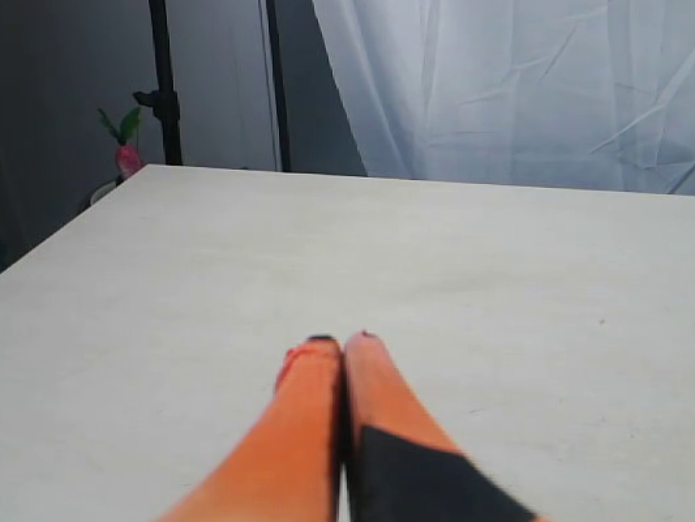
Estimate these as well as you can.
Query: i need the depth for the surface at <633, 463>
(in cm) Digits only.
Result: 36
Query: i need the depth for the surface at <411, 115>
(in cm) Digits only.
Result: 77
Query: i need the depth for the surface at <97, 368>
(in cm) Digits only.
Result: 44
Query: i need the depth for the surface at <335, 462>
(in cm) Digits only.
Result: 9
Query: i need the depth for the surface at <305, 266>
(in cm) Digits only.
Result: 54
